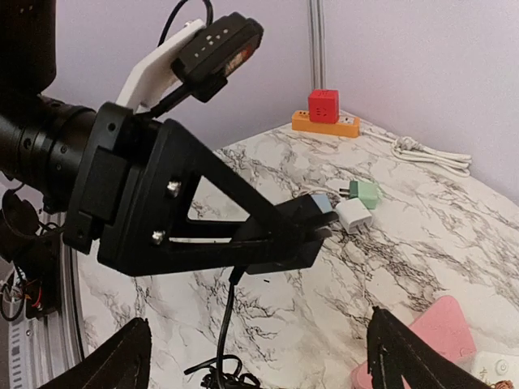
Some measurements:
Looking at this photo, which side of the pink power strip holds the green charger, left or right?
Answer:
left
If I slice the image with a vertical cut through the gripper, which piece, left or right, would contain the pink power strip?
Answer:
right
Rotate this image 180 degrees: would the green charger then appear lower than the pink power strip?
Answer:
yes
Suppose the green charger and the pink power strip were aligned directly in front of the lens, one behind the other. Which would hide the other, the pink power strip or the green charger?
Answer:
the pink power strip
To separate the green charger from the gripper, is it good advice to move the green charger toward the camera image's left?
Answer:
no
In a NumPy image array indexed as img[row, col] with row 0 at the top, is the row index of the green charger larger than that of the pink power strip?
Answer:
no
